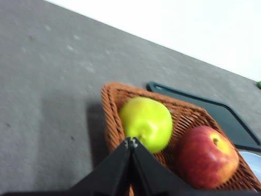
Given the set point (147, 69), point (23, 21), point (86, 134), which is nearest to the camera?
point (86, 134)

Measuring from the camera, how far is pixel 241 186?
29.9 centimetres

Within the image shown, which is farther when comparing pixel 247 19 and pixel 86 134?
pixel 247 19

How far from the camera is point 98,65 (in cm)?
49.4

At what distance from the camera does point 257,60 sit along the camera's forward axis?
100.3cm

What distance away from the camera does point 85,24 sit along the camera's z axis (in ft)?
2.157

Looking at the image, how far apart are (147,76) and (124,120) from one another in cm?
30.1

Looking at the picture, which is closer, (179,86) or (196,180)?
(196,180)

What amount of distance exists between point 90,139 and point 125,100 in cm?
7.2

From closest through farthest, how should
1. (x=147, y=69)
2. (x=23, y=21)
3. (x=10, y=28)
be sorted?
(x=10, y=28)
(x=23, y=21)
(x=147, y=69)

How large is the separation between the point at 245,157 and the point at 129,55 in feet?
1.186

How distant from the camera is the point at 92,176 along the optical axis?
0.292 ft

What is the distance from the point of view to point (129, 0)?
72.5 cm

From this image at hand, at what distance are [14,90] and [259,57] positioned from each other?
0.979 m

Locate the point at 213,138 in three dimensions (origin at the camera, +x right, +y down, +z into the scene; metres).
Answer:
(0.104, 0.051, 0.297)

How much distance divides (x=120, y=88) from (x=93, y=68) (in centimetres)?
16.6

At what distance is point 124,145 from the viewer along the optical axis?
11.8 cm

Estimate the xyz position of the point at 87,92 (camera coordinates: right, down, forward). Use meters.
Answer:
(-0.072, -0.008, 0.393)

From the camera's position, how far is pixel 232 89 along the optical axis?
32.01 inches

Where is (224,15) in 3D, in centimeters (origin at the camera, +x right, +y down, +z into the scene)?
(33.1, -29.2, 83.8)

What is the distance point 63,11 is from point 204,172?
56.6cm

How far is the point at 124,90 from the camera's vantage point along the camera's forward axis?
32.9cm
